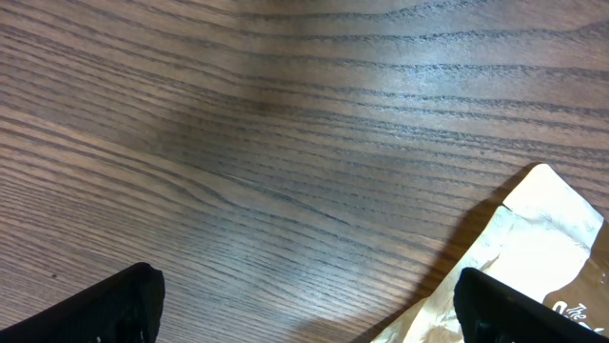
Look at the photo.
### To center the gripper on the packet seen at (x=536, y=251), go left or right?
Right.

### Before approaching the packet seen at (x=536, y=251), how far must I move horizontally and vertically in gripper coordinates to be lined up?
11.9 cm right; 3.3 cm down.

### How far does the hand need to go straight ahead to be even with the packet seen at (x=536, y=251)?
Approx. 5.3 cm.

